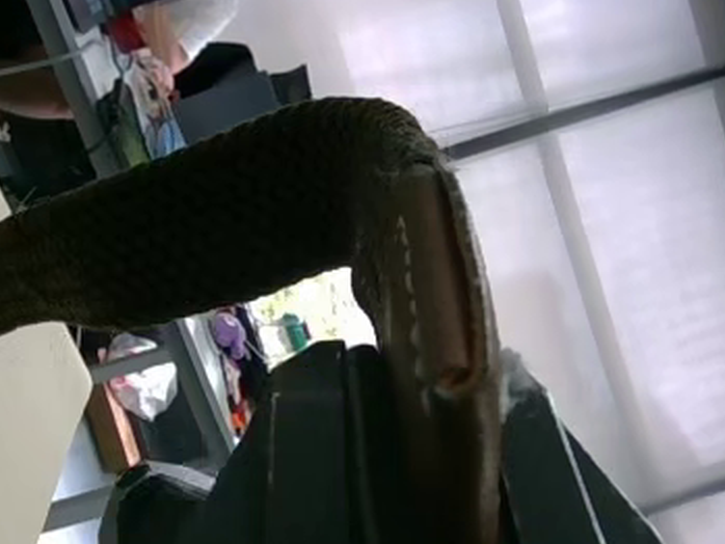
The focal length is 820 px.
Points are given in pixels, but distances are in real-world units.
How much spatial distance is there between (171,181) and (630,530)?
0.074 m

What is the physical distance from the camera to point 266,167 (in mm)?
105

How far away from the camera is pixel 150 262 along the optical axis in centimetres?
11.4

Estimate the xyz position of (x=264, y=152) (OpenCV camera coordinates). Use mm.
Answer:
(-12, -15, 105)

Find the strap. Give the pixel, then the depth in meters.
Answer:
(204, 231), 0.110 meters

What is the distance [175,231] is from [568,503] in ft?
0.221

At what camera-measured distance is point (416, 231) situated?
71mm

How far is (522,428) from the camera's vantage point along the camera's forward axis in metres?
0.070

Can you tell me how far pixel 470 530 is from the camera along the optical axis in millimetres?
63

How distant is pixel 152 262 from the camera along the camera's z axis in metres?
0.114

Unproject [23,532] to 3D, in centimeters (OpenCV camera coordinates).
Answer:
(-18.1, 13.9, 42.5)

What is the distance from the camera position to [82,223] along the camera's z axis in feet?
0.384

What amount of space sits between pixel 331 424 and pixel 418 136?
34 millimetres

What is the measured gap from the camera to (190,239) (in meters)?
0.111
